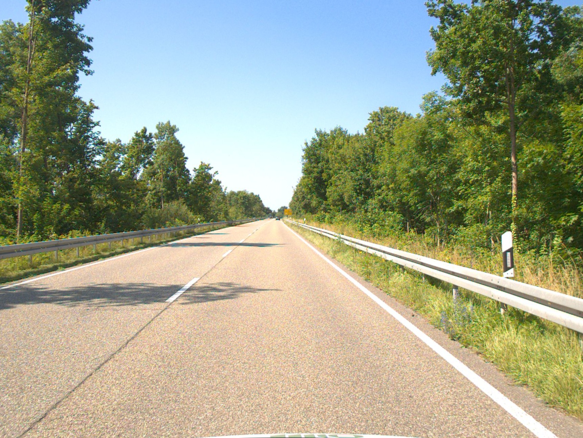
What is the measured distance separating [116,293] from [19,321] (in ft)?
10.6

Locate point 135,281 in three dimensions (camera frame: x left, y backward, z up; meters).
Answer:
(3.68, -13.80, -1.39)

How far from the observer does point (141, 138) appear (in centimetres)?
6420

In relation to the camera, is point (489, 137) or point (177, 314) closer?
point (177, 314)

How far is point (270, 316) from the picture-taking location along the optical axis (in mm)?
9109

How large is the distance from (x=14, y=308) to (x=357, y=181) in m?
37.1

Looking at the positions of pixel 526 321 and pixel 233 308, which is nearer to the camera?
pixel 526 321

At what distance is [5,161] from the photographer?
34.1 m

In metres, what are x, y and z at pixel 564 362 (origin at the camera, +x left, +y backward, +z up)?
(-2.47, -5.34, -1.23)

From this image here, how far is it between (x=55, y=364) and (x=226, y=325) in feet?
8.89

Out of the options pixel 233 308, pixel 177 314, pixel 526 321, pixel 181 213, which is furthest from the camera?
pixel 181 213

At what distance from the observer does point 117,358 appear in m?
6.31

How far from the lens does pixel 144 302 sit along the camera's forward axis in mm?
10389

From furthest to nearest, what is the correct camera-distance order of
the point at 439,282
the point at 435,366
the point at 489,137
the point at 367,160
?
the point at 367,160, the point at 489,137, the point at 439,282, the point at 435,366

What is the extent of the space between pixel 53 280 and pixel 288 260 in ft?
28.4

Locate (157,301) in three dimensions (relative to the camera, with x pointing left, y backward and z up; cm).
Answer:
(240, -1051, -140)

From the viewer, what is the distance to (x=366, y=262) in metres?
15.5

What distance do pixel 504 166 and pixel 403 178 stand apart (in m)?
12.3

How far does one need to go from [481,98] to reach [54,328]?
13.7m

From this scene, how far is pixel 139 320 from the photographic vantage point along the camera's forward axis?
28.4ft

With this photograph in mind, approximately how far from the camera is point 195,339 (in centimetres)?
733

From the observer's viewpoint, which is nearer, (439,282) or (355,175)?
(439,282)

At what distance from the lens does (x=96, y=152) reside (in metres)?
52.9
